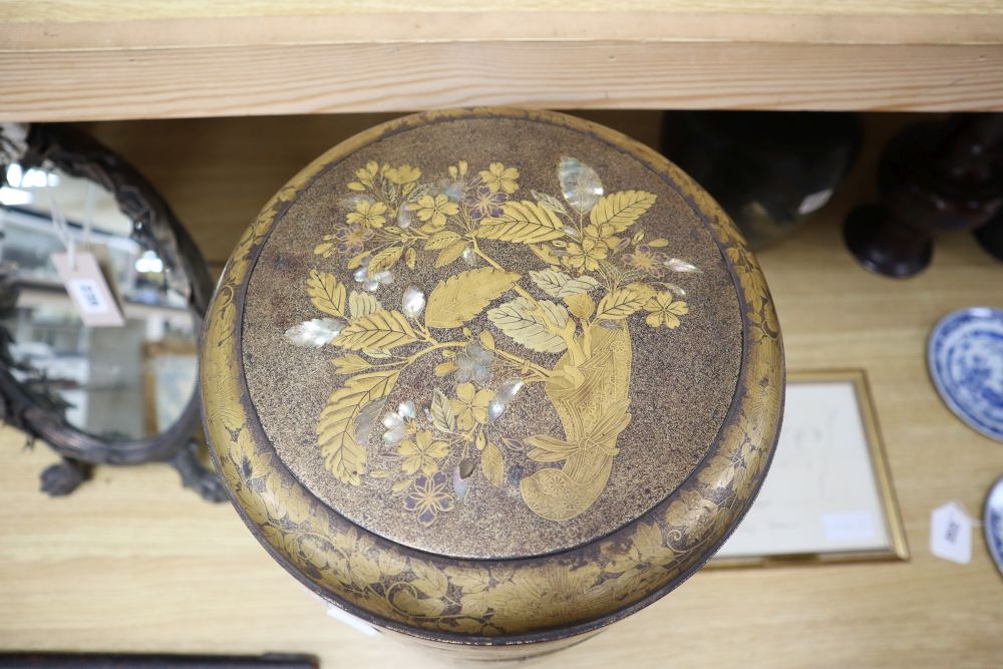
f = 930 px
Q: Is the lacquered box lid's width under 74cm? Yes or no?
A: yes
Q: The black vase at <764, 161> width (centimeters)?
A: 16.3cm
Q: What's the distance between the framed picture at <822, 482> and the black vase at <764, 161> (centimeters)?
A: 29.7cm
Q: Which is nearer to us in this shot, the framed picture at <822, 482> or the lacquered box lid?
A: the lacquered box lid
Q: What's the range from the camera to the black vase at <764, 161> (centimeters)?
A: 78.9cm
